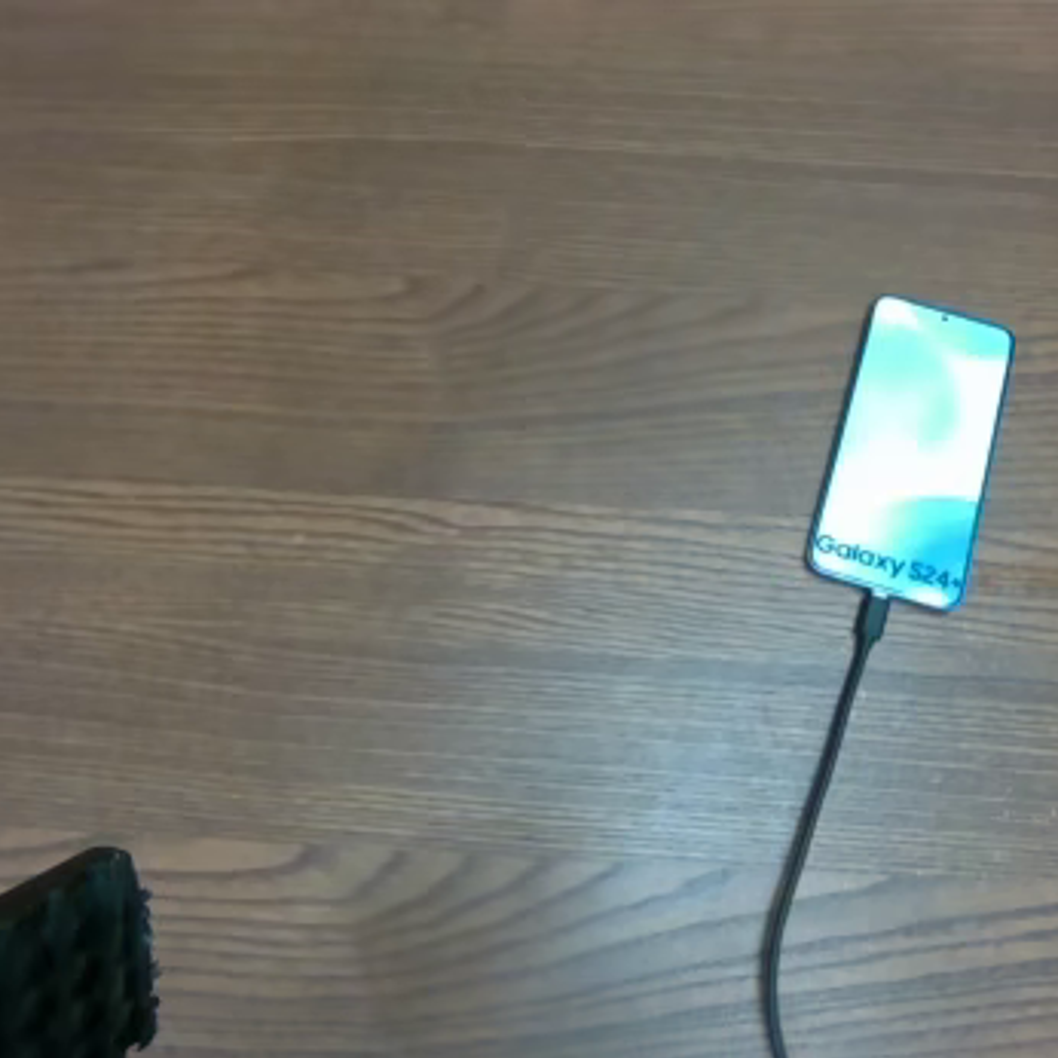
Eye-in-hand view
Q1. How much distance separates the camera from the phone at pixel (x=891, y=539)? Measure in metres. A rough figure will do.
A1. 0.47

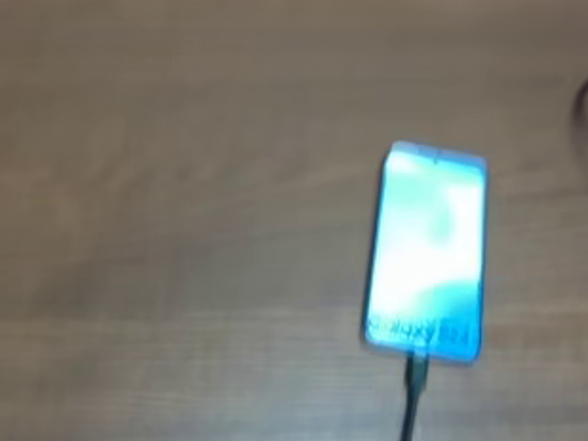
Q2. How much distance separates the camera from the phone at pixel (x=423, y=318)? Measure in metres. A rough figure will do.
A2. 0.40

